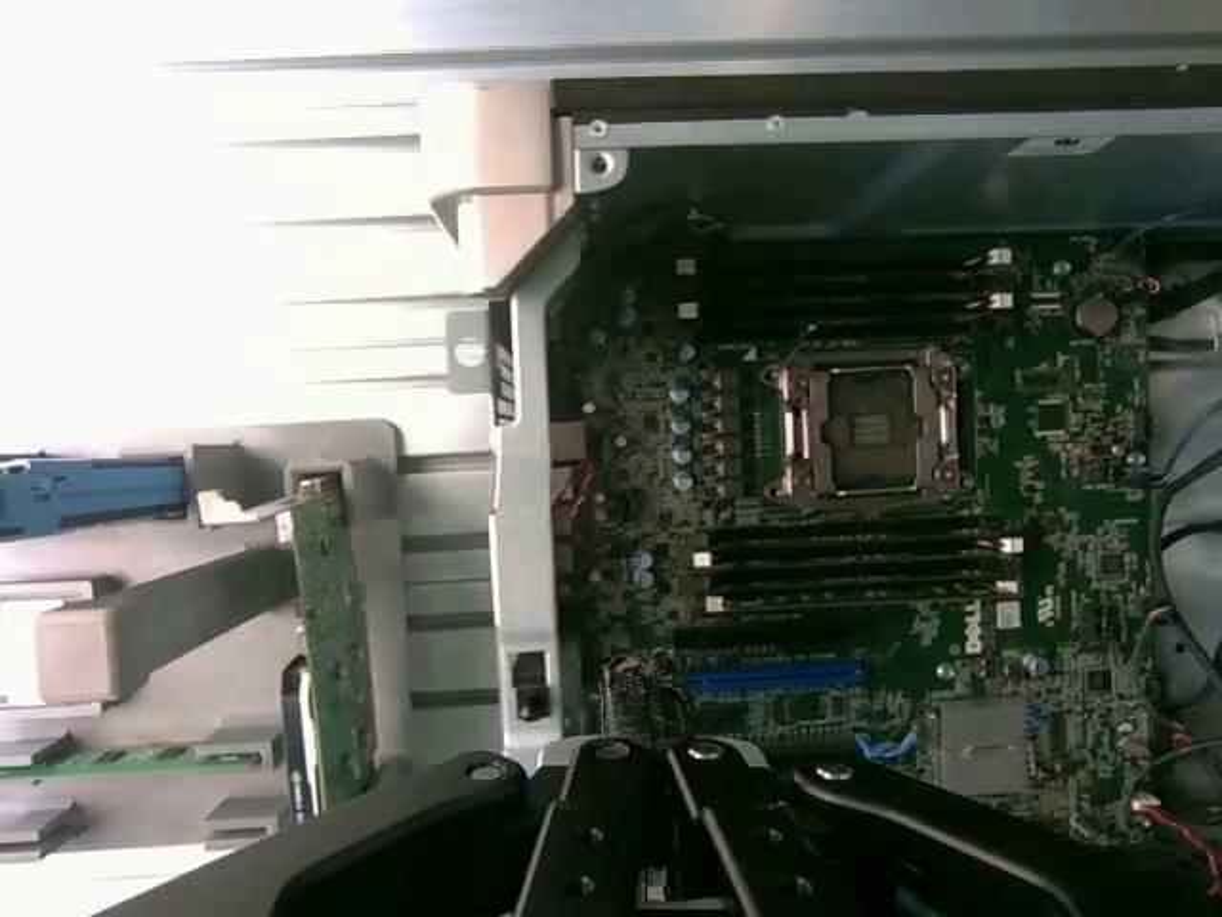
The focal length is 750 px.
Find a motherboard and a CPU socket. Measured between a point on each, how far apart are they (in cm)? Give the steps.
Motherboard: at (850, 501), depth ≈ 36.0 cm
CPU socket: at (871, 415), depth ≈ 36.0 cm
Difference across the image ≈ 4.2 cm
Depth difference = 36.0 - 36.0 = 0.0 cm
Distance = √(difference across the image² + depth difference²) = √(4.2² + 0.0²) = 4.2 cm
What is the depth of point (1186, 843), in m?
0.369
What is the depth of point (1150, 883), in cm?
7.7
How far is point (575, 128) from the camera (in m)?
0.207
